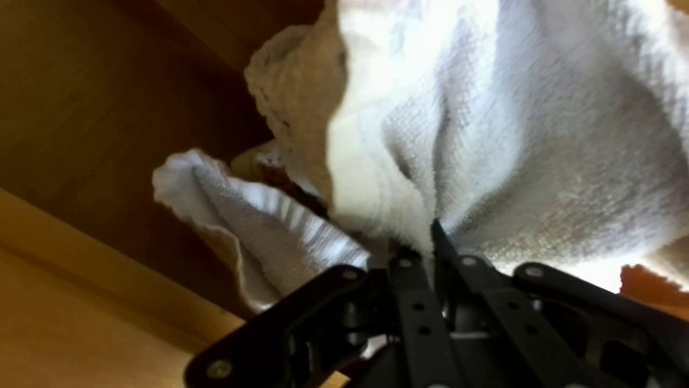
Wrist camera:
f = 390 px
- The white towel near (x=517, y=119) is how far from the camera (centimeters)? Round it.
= 14
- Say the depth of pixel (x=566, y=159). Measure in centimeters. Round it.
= 14
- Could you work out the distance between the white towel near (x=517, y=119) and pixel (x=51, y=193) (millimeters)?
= 252
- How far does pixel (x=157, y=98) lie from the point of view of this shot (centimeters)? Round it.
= 27
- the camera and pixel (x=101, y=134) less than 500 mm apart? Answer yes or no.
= yes
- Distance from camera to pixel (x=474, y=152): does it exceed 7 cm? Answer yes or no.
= yes
